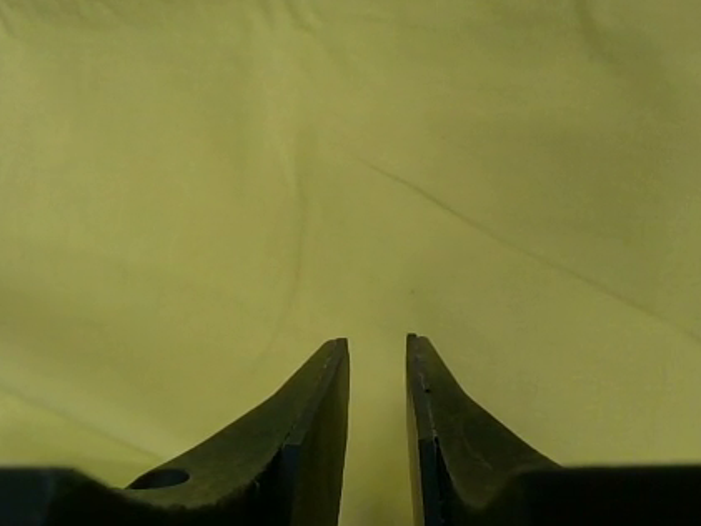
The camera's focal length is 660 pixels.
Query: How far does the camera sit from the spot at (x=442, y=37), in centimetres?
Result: 20.2 cm.
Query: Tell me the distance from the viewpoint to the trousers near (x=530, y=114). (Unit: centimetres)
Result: 18.6 cm.
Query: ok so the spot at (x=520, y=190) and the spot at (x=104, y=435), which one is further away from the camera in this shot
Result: The spot at (x=104, y=435).
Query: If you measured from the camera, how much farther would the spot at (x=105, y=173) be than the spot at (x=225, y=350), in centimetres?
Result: 3.6 cm.
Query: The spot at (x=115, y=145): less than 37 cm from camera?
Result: Yes.
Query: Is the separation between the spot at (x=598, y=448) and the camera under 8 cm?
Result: No.
